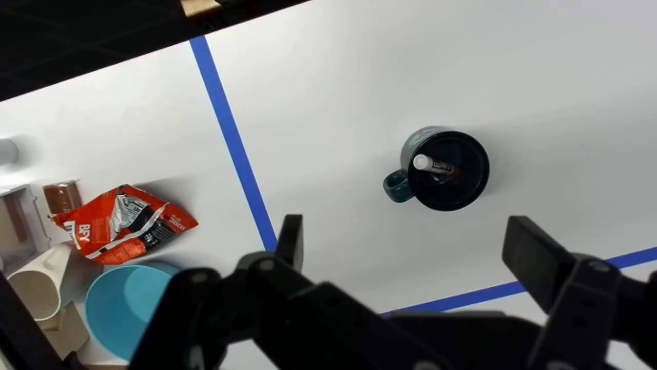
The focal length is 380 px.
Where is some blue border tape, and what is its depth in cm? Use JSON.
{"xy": [199, 42], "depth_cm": 52.5}
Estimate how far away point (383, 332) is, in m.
0.080
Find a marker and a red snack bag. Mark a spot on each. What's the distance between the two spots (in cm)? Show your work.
Marker: at (425, 163), depth ≈ 45.4 cm
Red snack bag: at (126, 221), depth ≈ 52.2 cm
Difference in the image plane ≈ 40.4 cm
Depth difference = 52.2 − 45.4 = 6.8 cm
Straight-line distance = √(difference in the image plane² + depth difference²) = √(40.4² + 6.8²) = 41.0 cm
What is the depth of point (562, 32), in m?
0.510
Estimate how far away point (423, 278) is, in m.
0.622
